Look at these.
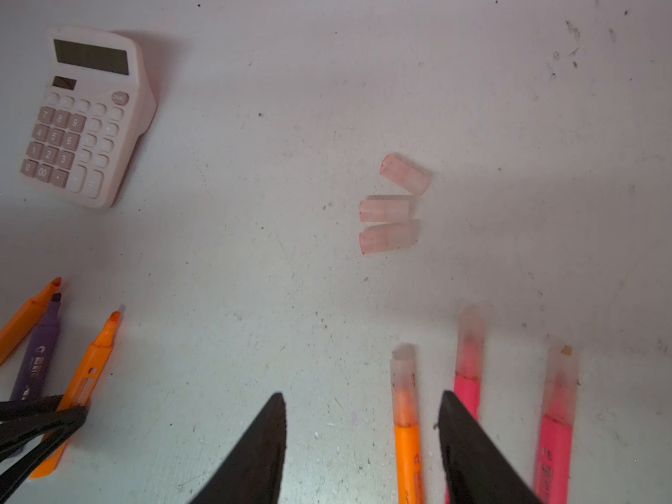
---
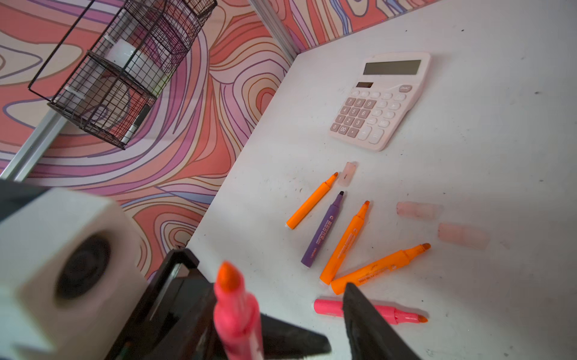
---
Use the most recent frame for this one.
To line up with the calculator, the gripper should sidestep right.
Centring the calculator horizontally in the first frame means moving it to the right.
